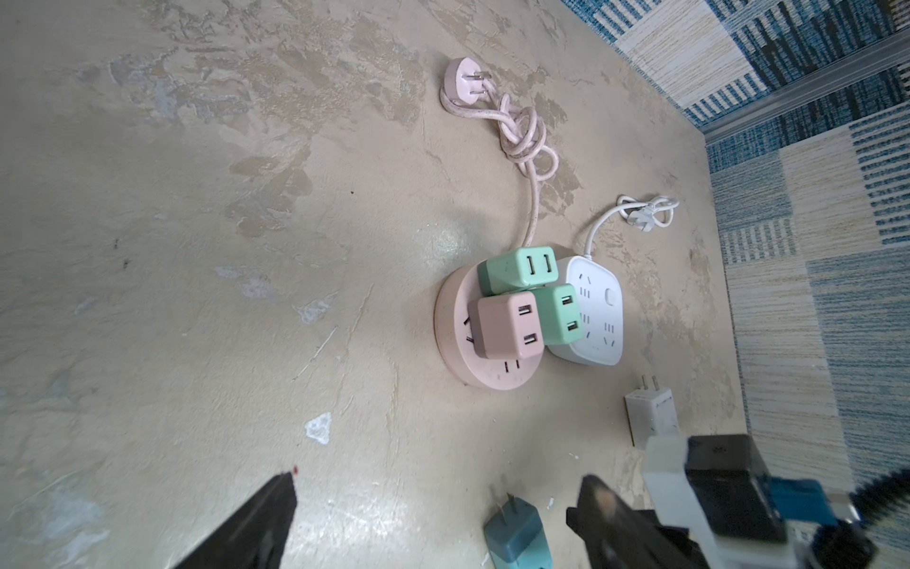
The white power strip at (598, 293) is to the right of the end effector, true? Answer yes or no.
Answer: yes
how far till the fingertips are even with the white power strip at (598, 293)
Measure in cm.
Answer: 22.9 cm
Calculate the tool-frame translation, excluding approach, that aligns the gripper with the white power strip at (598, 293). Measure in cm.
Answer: right by 17.5 cm / down by 7.9 cm
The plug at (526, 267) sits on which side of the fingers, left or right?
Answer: right
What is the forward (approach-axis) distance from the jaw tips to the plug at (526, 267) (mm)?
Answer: 136 mm
